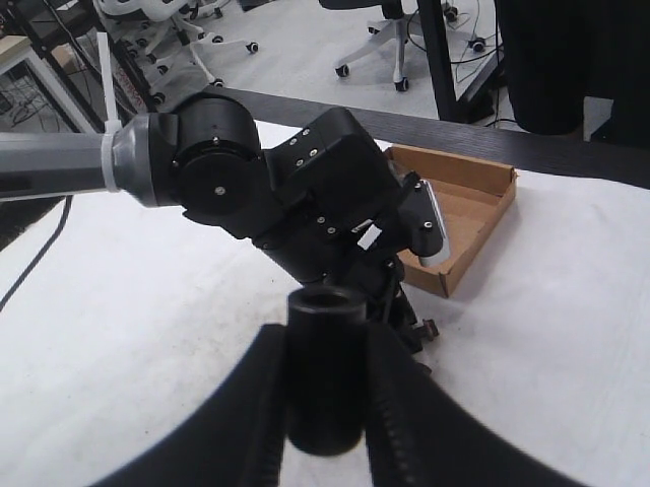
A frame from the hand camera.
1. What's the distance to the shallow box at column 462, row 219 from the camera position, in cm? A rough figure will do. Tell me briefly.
The shallow box at column 462, row 219 has a depth from the camera of 54 cm.
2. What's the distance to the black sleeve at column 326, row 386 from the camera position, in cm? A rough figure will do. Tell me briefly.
The black sleeve at column 326, row 386 has a depth from the camera of 11 cm.
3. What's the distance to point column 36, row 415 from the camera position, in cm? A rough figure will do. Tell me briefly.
Point column 36, row 415 has a depth from the camera of 54 cm.
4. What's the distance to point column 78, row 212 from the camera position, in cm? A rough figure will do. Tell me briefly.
Point column 78, row 212 has a depth from the camera of 80 cm.
